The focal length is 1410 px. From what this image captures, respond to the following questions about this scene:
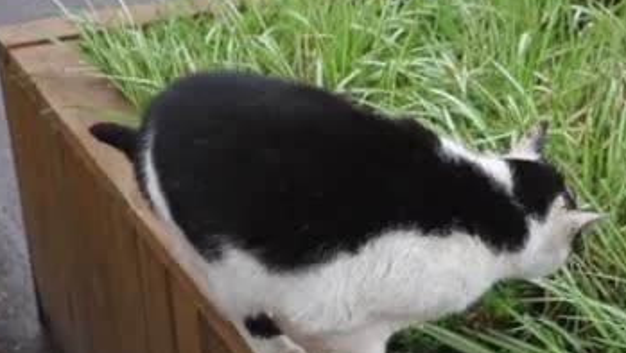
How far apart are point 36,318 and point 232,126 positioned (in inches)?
70.2

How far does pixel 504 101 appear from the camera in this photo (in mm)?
2474

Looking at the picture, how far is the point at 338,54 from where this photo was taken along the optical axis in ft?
8.57

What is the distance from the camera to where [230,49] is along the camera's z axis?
2626mm

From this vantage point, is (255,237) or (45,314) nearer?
(255,237)

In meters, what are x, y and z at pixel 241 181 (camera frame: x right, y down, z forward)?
(-0.08, 0.01, 1.60)

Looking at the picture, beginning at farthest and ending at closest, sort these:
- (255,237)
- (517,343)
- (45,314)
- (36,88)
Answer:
1. (45,314)
2. (36,88)
3. (517,343)
4. (255,237)

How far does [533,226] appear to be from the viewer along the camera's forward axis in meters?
1.68

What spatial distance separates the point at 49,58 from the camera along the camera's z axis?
274cm

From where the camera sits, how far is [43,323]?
3240mm

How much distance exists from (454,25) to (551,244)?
1.18 metres

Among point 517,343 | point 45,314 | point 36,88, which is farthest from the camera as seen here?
point 45,314

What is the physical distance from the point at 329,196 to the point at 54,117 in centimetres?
112

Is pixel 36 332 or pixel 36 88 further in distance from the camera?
pixel 36 332

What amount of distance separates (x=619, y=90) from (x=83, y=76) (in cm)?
99

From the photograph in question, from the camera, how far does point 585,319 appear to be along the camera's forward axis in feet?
6.42

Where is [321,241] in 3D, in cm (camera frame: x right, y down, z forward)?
(1, 7, 157)

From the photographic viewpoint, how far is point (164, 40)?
8.94ft

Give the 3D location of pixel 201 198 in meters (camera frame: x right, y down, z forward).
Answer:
(-0.13, 0.02, 1.63)

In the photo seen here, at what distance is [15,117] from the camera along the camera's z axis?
2.95 meters

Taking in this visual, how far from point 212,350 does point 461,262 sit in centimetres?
64

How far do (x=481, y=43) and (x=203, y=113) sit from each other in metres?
1.14
